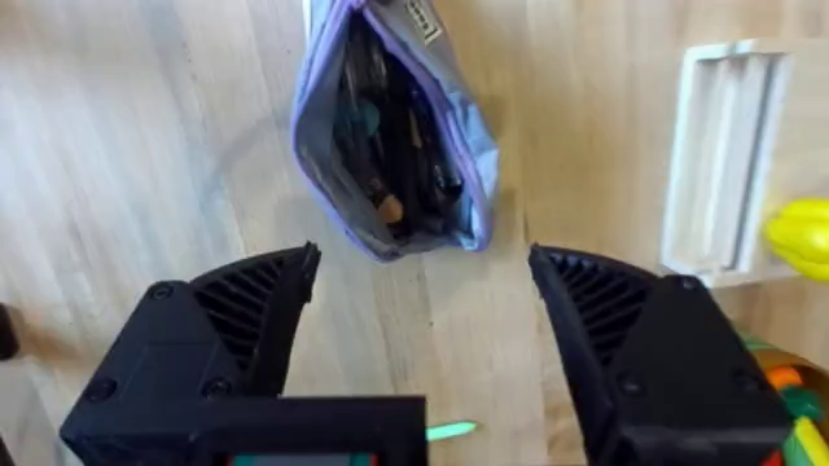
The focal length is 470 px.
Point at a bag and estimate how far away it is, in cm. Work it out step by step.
Location: (461, 143)
Edges: (292, 130), (487, 130)
Span in the image = 487 − 292 = 195 px
Actual span ≈ 11.2 cm
Depth = focal length × actual span ÷ span in the image = 470 × 11.2 ÷ 195 = 27.0 cm
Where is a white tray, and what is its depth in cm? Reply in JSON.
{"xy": [726, 154], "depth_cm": 39.0}
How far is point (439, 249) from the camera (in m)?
0.397
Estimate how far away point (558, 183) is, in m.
0.396
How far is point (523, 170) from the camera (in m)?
0.388
